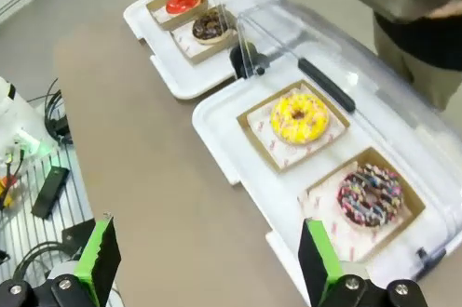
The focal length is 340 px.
Question: Which way, leftward or rightward in the camera's view, must the yellow donut at pixel column 299, row 115 be slid to knock into the sprinkled donut at pixel column 370, row 194?
Answer: rightward

Question: If this image were rotated a full 360 degrees, on which side of the red donut at pixel column 185, row 1 would the yellow donut at pixel column 299, row 115 be, left or right?
Answer: right

Question: To slide the sprinkled donut at pixel column 370, row 194 to the horizontal centre of the photo, which way should it move, left or right?
Answer: left

Question: Does the sprinkled donut at pixel column 370, row 194 fail to be farther from the lens than the red donut at pixel column 185, row 1?
Answer: yes

Question: Which would a lidar pulse from the camera bounce back from sooner: the sprinkled donut at pixel column 370, row 194 or the red donut at pixel column 185, row 1?
Answer: the sprinkled donut

